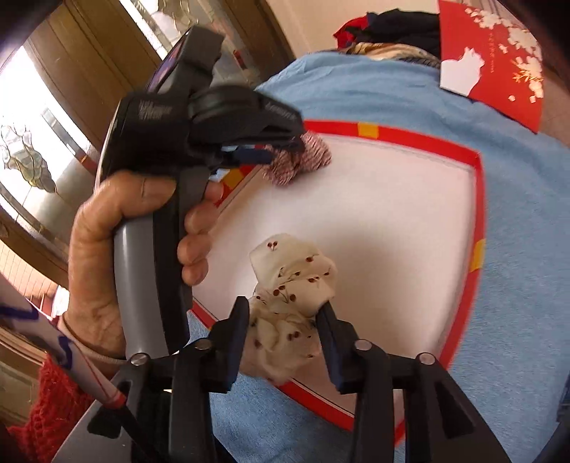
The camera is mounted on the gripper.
Tell me the distance between the camera and pixel (159, 123). 6.8 centimetres
Tell me the distance between the camera and pixel (160, 143). 7.5 centimetres
Tell me the distance between the camera and pixel (188, 111). 7.7 centimetres
Tell me the distance between the camera and pixel (438, 187). 16.2 centimetres
Tell me the distance between the camera and pixel (197, 382). 5.7 centimetres
Tell me the distance between the camera and pixel (296, 162). 21.4 centimetres
how far away is pixel (299, 175) from the camera in this shot 22.9 centimetres
